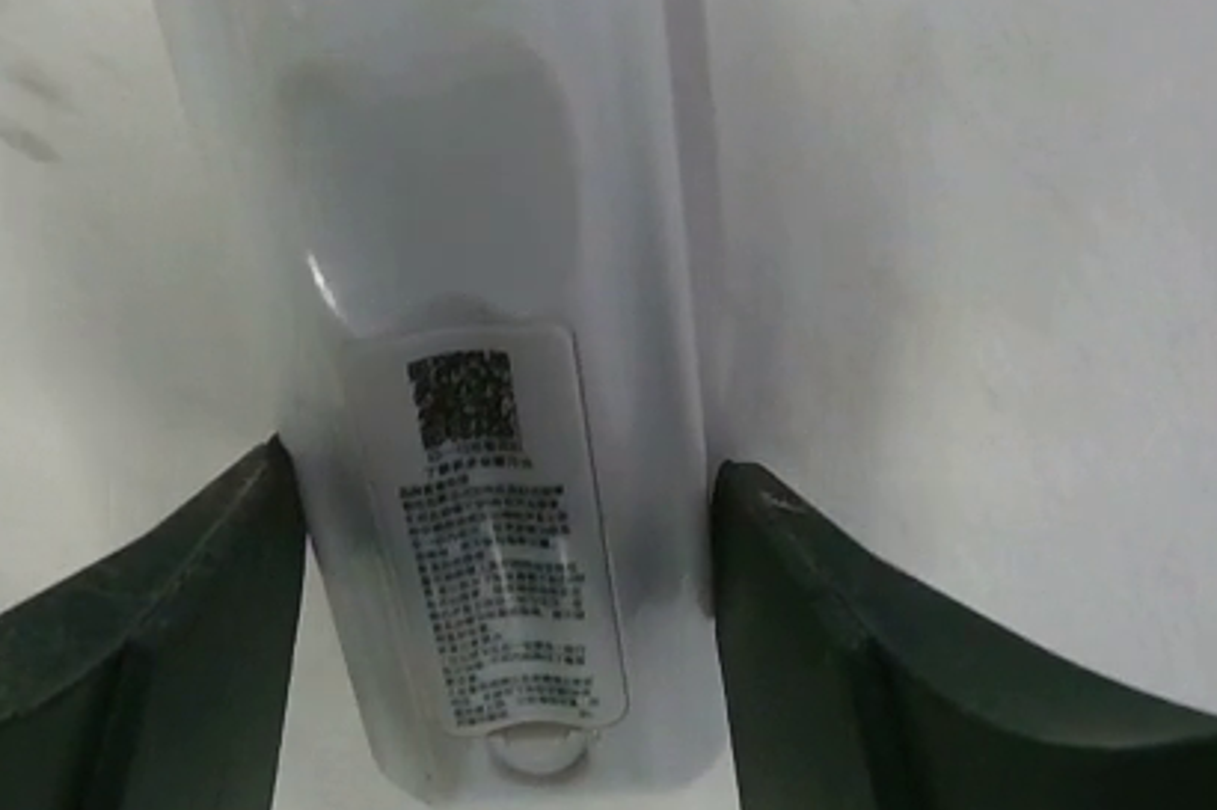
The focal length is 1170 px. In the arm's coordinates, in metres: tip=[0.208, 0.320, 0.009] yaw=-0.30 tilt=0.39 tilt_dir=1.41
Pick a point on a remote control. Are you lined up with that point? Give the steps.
Remote control: at (449, 72)
Spot straight below the gripper: (507, 481)
Offset right in the image: about -0.005 m
Offset up in the image: about 0.056 m
Image right, in the arm's axes = (cos(yaw), sin(yaw)) = (cos(-0.30), sin(-0.30)) = (0.955, -0.296)
Image up, in the arm's axes = (-sin(yaw), cos(yaw)) = (0.296, 0.955)
Move = offset right * image right + offset up * image up = -0.005 * (0.955, -0.296) + 0.056 * (0.296, 0.955) = (0.012, 0.055) m
Target = tip + move = (0.208, 0.320) + (0.012, 0.055) = (0.220, 0.375) m
Length of the move = sqrt(0.012^2 + 0.055^2) = 0.056 m
Lined up (within 0.02 m)? 0.056 >= 0.02, so no
